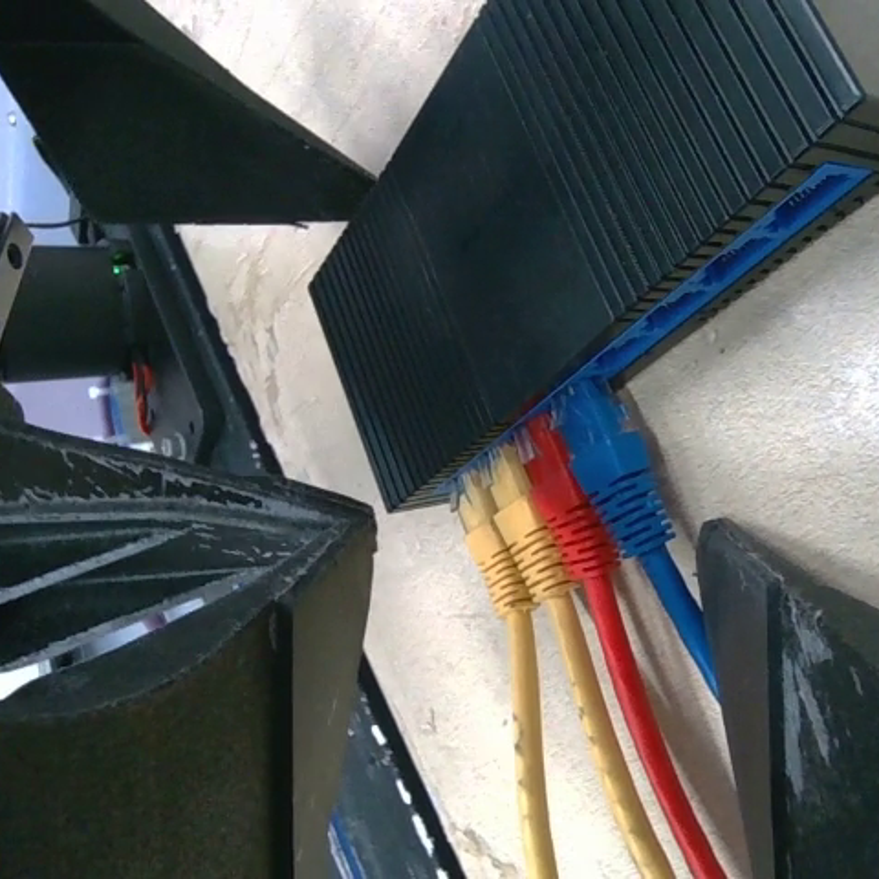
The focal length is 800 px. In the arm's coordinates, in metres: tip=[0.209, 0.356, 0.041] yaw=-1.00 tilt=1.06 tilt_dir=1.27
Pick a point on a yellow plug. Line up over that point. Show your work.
Yellow plug: at (520, 526)
Going straight down, the gripper lands at: (598, 576)
Error right in the image ≈ -0.020 m
Error up in the image ≈ 0.008 m
Image right, in the arm's axes = (cos(yaw), sin(yaw)) = (cos(-1.00), sin(-1.00)) = (0.540, -0.841)
Image up, in the arm's axes = (-sin(yaw), cos(yaw)) = (0.841, 0.540)
Move = error right × image right + error up × image up = -0.020 × (0.540, -0.841) + 0.008 × (0.841, 0.540) = (-0.004, 0.021) m
Goal = tip + move = (0.209, 0.356) + (-0.004, 0.021) = (0.205, 0.377) m
Length of the move = √((-0.004)² + 0.021²) = 0.021 m
Lined up before moving (within 0.02 m)? 0.021 ≥ 0.02, so no
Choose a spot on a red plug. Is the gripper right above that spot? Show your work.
Red plug: at (559, 499)
Going straight down, the gripper lands at: (598, 576)
Error right in the image ≈ -0.008 m
Error up in the image ≈ 0.016 m
Image right, in the arm's axes = (cos(yaw), sin(yaw)) = (cos(-1.00), sin(-1.00)) = (0.540, -0.841)
Image up, in the arm's axes = (-sin(yaw), cos(yaw)) = (0.841, 0.540)
Move = error right × image right + error up × image up = -0.008 × (0.540, -0.841) + 0.016 × (0.841, 0.540) = (0.009, 0.015) m
Goal = tip + move = (0.209, 0.356) + (0.009, 0.015) = (0.218, 0.371) m
Length of the move = √(0.009² + 0.015²) = 0.017 m
Lined up (within 0.02 m)? 0.017 < 0.02, so yes
